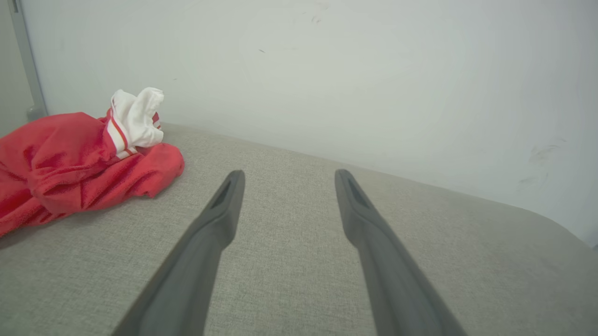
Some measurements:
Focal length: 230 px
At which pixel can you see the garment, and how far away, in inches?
(70, 163), 8.2 inches

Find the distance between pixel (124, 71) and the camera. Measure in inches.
22.8

